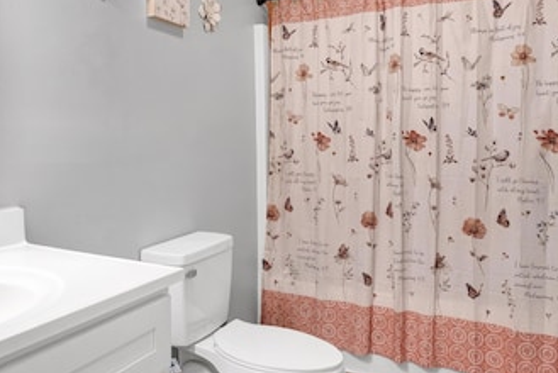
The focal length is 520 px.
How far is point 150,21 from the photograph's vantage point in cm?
194

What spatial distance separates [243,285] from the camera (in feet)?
9.06

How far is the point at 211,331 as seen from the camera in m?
2.13

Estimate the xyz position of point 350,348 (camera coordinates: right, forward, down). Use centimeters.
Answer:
(34, 280, 82)

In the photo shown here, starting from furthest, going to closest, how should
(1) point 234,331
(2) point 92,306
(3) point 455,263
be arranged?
(3) point 455,263 > (1) point 234,331 > (2) point 92,306

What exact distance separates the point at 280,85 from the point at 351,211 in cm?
76

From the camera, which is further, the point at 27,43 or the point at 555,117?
the point at 555,117

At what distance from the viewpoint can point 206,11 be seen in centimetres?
232

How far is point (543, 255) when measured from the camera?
247 cm

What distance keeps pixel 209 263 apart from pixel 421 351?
3.97 feet

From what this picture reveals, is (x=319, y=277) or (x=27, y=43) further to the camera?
(x=319, y=277)

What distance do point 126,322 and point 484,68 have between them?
81.3 inches

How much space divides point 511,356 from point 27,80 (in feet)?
7.60

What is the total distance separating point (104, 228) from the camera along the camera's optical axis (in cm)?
173

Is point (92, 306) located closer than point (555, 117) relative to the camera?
Yes

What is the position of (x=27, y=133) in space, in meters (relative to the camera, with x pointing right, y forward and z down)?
(-0.73, 1.41, -0.15)

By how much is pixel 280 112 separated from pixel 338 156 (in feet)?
1.28

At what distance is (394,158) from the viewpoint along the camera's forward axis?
266cm

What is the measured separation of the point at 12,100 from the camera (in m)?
1.36

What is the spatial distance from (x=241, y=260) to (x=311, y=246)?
1.21 ft

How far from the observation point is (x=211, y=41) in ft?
7.86

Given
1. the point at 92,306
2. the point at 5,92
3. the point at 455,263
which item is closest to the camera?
the point at 92,306

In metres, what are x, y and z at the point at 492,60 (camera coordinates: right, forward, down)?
(0.92, 2.51, -0.56)
